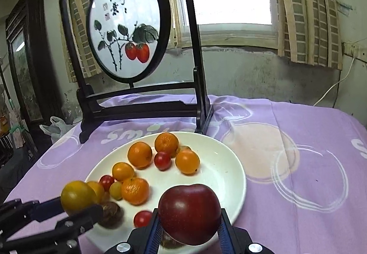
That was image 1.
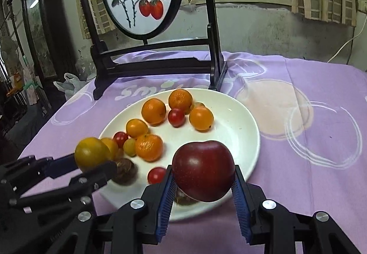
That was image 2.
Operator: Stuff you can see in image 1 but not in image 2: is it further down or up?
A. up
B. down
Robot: A.
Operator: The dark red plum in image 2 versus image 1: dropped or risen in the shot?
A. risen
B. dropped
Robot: A.
